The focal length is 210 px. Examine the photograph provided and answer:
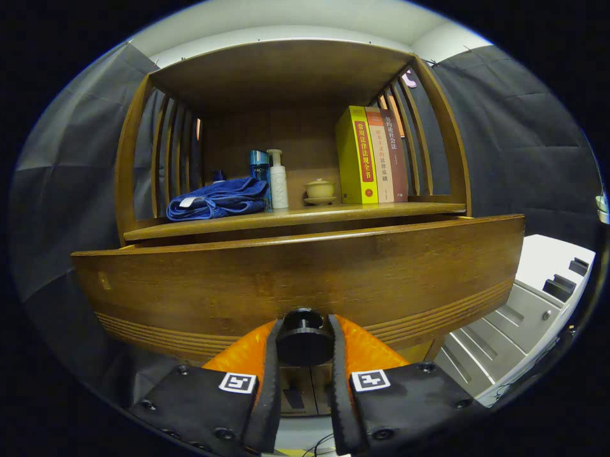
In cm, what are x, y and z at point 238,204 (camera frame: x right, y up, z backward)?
(-12.1, 5.1, -36.5)

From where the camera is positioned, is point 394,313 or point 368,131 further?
point 368,131

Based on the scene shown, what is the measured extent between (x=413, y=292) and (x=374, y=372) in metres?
0.11

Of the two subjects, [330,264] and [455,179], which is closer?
[330,264]

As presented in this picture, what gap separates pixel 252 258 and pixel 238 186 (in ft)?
1.00

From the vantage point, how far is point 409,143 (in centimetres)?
40.2

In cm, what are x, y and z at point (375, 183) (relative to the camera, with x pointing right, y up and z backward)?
(16.0, 12.0, -44.8)

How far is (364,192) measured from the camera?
450mm

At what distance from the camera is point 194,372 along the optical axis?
58 millimetres

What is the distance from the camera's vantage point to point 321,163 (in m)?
0.61

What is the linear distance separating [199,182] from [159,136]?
237 millimetres

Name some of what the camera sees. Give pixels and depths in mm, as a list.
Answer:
- folded towel [218, 198]: 349 mm
- drawer [301, 279]: 144 mm
- blue bottle [259, 166]: 528 mm
- dark knob [304, 339]: 103 mm
- countertop [295, 218]: 258 mm

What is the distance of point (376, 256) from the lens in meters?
0.15

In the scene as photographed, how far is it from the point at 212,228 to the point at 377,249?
0.655 ft

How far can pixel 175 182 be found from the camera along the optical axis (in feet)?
1.45

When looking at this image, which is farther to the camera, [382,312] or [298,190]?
[298,190]

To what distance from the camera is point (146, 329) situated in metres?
0.14

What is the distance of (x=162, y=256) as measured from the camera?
0.446 ft
